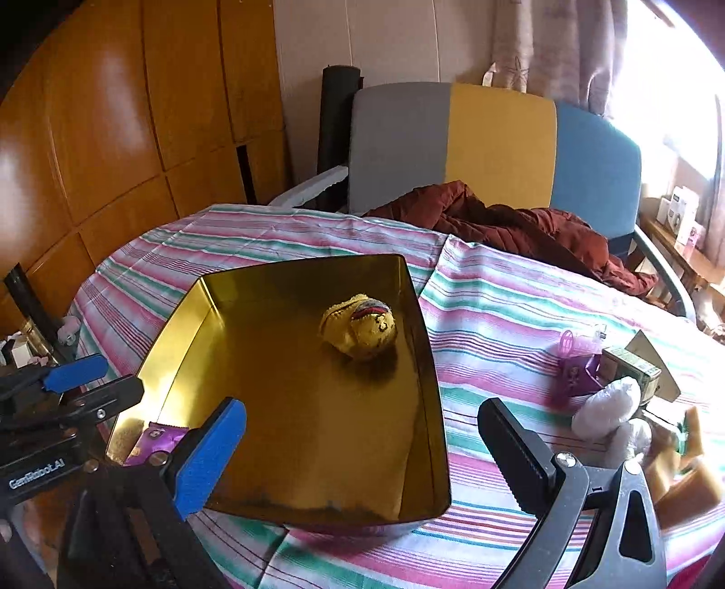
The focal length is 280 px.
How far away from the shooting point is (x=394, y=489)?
17.6 centimetres

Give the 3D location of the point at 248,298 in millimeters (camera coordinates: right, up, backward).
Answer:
(-150, 25, -350)

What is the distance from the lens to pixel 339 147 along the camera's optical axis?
3.197ft

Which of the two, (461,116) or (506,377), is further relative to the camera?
(461,116)

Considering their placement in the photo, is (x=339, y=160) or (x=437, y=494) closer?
(x=437, y=494)

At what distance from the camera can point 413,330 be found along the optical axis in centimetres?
26.7

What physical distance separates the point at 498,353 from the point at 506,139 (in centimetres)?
79.3

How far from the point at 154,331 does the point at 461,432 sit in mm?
408

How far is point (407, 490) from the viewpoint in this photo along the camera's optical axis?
6.85 inches

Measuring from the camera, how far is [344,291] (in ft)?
1.125

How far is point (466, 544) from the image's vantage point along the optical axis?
134 millimetres

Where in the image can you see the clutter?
[612, 408]

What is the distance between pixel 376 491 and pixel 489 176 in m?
0.913

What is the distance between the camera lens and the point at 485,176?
0.757 m

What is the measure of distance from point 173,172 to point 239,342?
34.54 inches

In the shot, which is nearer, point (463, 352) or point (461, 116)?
point (463, 352)

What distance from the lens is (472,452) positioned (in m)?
0.189

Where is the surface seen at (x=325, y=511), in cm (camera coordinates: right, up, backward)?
(-2.6, -14.0, -16.6)
